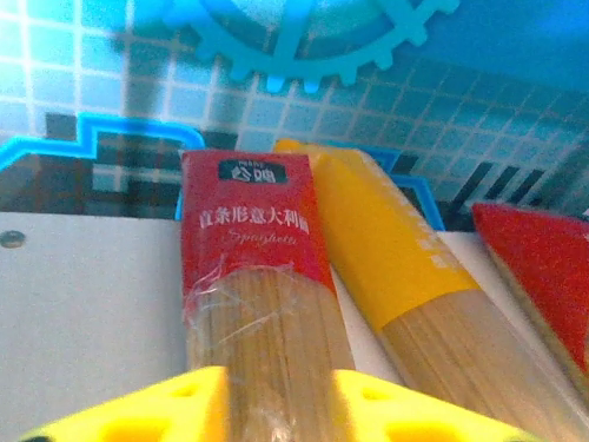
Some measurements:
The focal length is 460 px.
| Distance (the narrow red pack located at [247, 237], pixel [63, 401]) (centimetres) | 10.8 |
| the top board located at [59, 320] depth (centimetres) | 20.3 |
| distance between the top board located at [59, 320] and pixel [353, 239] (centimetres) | 16.3 |
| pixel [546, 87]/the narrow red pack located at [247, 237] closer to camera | narrow red pack located at [247, 237] |
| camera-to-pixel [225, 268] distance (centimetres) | 21.4 |
